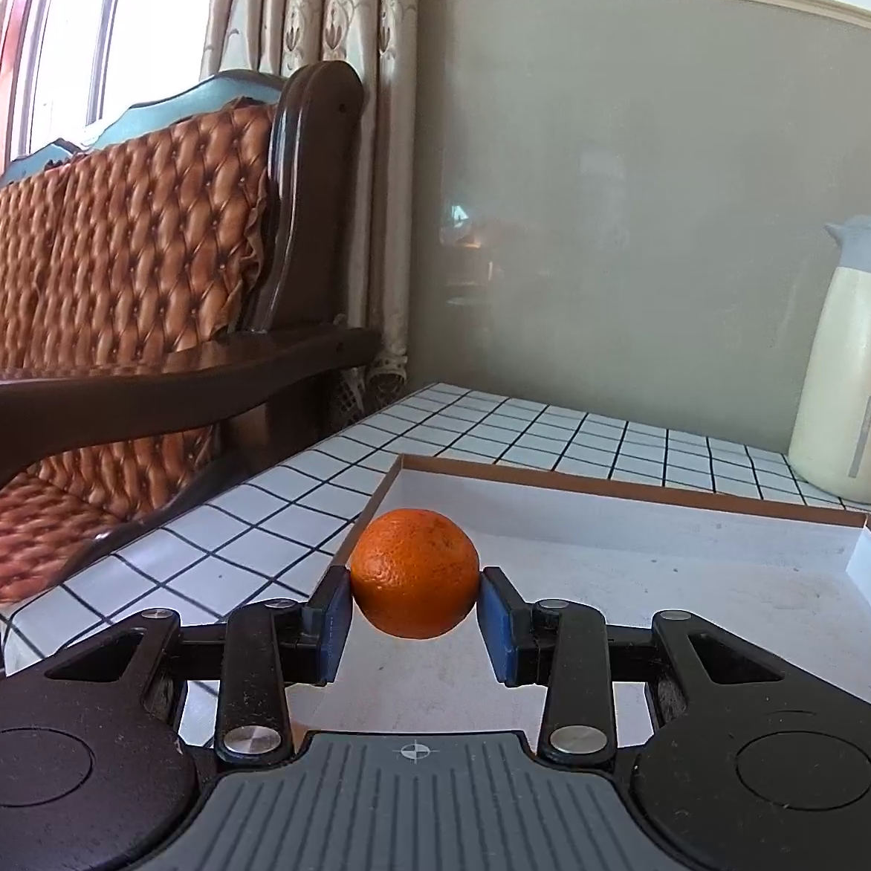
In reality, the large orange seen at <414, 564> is 3.2 cm wide.
